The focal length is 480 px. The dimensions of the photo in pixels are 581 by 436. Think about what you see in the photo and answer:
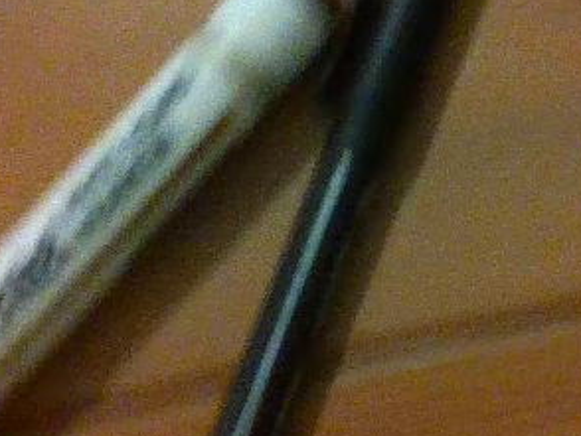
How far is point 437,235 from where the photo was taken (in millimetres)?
78

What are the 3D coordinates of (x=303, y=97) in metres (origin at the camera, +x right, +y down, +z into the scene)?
(0.002, -0.020, 0.079)

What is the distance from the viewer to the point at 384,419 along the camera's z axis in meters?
0.081

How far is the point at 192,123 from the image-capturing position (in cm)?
7.5

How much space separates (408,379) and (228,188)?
43 millimetres

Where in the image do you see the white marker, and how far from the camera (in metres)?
[38,279], 0.079 metres

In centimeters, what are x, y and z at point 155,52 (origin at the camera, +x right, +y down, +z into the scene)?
(-2.3, -2.8, 8.3)

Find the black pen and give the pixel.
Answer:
[313, 259]

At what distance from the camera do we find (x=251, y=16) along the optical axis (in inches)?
2.85

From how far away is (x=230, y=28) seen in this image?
2.88 inches

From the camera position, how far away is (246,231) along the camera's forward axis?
0.269 feet

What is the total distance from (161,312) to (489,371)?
0.179 feet

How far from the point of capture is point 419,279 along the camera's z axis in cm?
7.9

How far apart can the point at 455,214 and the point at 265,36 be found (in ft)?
0.136

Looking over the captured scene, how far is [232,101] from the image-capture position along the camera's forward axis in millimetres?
75
